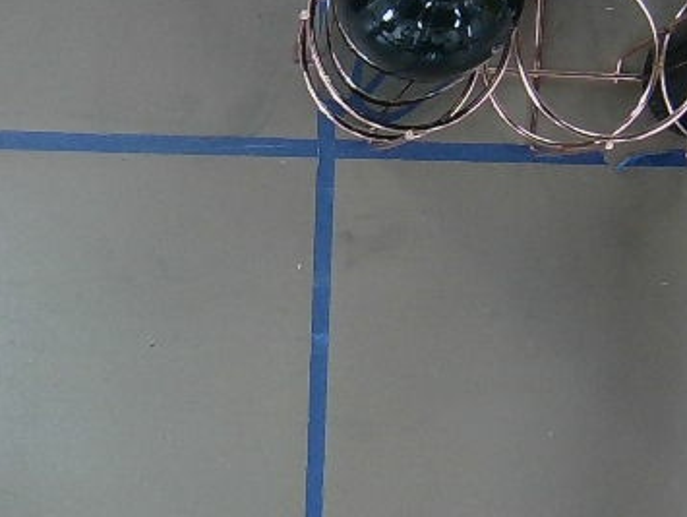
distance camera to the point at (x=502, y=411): 507mm
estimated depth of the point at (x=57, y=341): 484mm
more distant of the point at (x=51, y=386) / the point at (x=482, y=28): the point at (x=51, y=386)
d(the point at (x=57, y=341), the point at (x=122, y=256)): 60mm
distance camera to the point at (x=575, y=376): 509mm
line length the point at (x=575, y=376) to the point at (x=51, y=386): 294mm
